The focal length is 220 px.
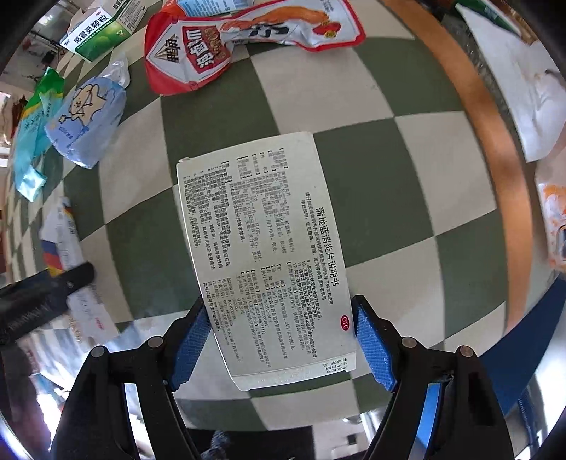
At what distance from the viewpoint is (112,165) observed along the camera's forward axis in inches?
5.37

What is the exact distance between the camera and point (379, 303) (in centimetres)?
12.6

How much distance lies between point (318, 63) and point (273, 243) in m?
0.131

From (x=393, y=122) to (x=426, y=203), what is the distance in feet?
0.191

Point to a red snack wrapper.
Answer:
[198,53]

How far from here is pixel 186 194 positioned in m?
0.108

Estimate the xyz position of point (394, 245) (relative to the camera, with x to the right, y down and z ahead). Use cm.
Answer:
(7.0, 0.3, 12.2)

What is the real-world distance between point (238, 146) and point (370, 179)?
0.079 meters

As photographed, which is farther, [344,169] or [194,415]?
[194,415]

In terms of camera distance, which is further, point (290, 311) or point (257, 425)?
point (257, 425)

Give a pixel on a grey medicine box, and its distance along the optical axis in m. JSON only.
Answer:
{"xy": [265, 247], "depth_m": 0.111}

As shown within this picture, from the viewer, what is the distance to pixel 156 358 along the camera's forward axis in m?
0.062

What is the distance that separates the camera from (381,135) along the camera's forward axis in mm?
118

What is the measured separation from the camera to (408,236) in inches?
4.76

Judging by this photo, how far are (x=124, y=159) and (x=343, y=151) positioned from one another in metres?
0.166

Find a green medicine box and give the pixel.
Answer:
(99, 35)

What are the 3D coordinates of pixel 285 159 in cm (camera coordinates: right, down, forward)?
(0.2, -4.3, 10.9)

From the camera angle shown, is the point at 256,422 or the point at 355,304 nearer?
the point at 355,304

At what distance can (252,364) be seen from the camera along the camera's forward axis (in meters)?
0.111

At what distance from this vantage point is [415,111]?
0.113m
